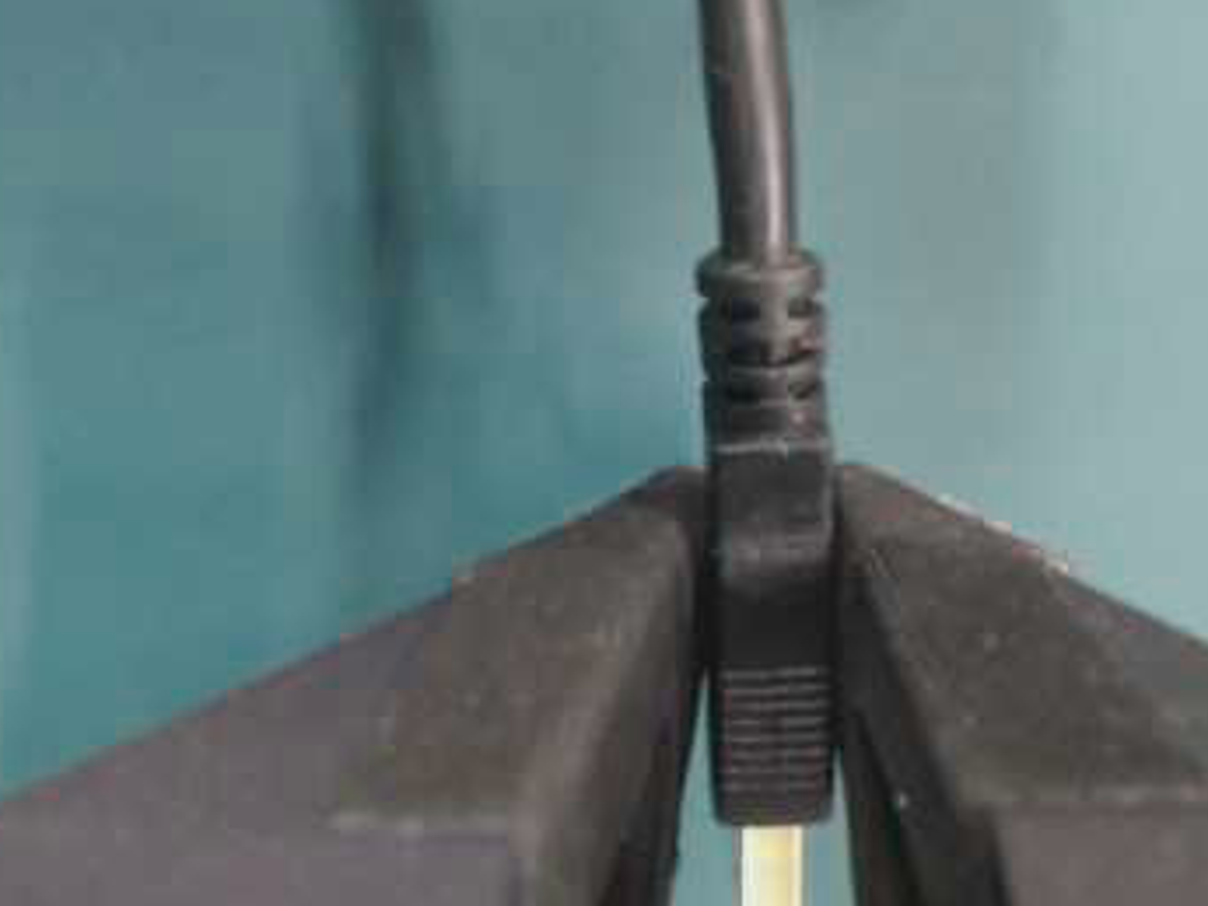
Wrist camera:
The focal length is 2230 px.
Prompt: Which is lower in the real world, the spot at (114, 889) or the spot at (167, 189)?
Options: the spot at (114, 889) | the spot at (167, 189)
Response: the spot at (167, 189)

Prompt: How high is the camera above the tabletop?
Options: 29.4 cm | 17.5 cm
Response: 17.5 cm

